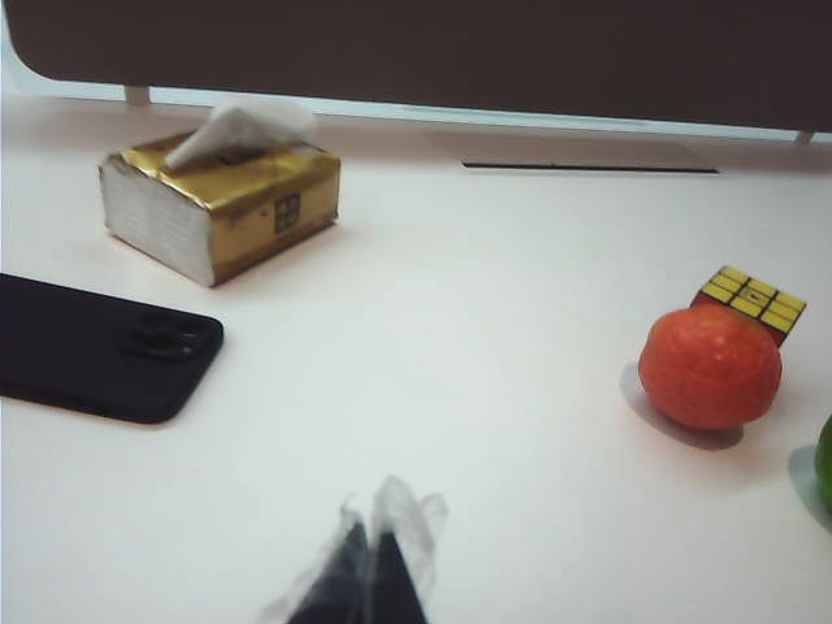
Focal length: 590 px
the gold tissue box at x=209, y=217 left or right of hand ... Left.
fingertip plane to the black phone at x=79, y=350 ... 19.1 cm.
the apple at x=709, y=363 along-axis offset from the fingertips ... 20.2 cm.
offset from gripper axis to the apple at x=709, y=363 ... 15.8 cm to the right and 9.8 cm down.
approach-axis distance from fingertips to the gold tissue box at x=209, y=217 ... 27.4 cm.
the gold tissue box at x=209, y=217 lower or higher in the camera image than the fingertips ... Higher.
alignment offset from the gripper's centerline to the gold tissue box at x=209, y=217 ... 12.4 cm to the left and 4.3 cm down.
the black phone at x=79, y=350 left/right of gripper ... Left.
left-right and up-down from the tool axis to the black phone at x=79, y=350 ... 17.0 cm to the left and 8.5 cm down.
